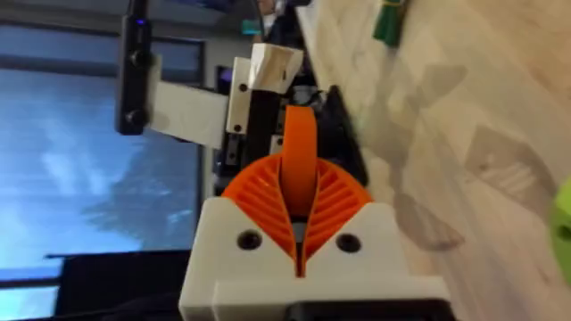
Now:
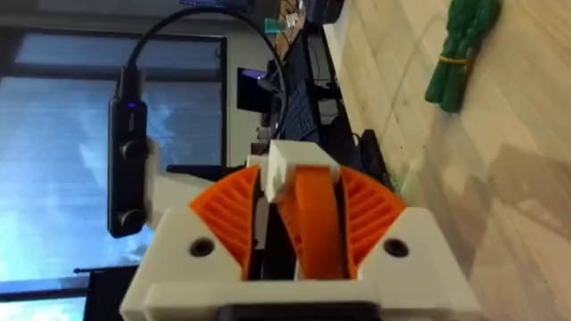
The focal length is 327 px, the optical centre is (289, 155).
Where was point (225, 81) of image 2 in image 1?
[202, 81]
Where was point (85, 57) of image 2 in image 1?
[60, 52]
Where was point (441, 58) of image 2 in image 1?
[383, 2]
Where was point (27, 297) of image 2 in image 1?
out of view
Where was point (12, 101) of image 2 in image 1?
out of view
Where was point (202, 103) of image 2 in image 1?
hidden
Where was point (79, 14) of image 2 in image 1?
[56, 9]
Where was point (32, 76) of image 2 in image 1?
[3, 67]
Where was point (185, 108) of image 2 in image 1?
hidden
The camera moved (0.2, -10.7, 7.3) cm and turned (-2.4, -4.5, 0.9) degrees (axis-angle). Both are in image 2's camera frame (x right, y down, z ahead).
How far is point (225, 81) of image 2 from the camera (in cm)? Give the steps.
Match in image 1: (202, 81)
Lens distortion: small
Corrected for the turn = (202, 81) rotated by (2.4, 4.5, -0.9) degrees = (227, 69)
Parallax in y = 69 - 81 = -12 px
Pixels from centre = 69 - 155 = -86 px
Depth = (focal length * move down - pixels from centre * move ahead) / parallax = (327 * (-10.7) - (-86) * 7.3) / (-12) = (-3498.9 - (-627.8)) / (-12) = -2871.1 / (-12) = 239.3 cm
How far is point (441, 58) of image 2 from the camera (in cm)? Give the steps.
Match in image 1: (383, 2)
Lens distortion: small
Corrected for the turn = (383, 2) rotated by (2.4, 4.5, -0.9) degrees = (411, -21)
Parallax in y = -21 - 58 = -79 px
Pixels from centre = -21 - 155 = -176 px
Depth = (focal length * move down - pixels from centre * move ahead) / parallax = (327 * (-10.7) - (-176) * 7.3) / (-79) = (-3498.9 - (-1284.8)) / (-79) = -2214.1 / (-79) = 28.0 cm
